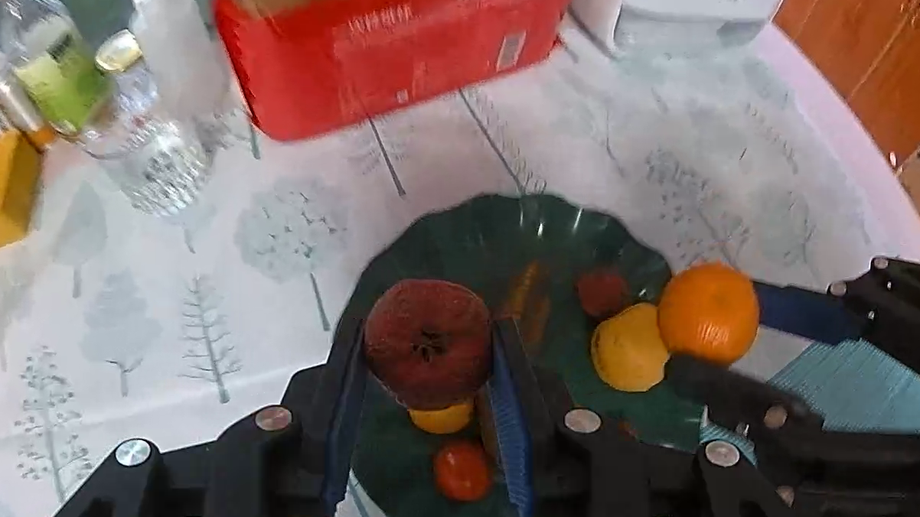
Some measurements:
[request] If the robot picked up the dark red apple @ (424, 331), which horizontal direction would it need to carry it to reach the yellow fruit @ (628, 349)? Format: JSON
[reply] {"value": "right"}
[request] In this wrist-camera shot, is the dark green plate @ (488, 238) to the right or the left of the yellow fruit @ (628, 349)? Format: JSON
[reply] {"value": "left"}
[request] quick one: in the image, would the dark green plate @ (488, 238) go down or up to get to the yellow fruit @ (628, 349)? Format: JSON
[reply] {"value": "down"}
